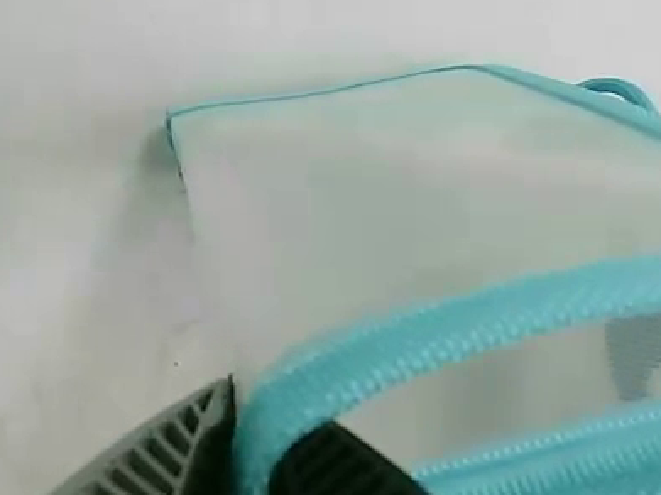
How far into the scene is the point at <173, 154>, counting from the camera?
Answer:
I'd say 10.3 inches.
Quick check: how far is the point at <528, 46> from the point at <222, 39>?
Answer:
4.2 inches
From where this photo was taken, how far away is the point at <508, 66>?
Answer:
It's roughly 10.6 inches from the lens.
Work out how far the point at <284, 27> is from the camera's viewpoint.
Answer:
10.4 inches or so.
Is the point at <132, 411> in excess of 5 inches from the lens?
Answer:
yes
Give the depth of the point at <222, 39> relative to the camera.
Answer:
I'd say 10.2 inches.
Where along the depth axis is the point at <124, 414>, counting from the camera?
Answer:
It's 10.6 inches away.
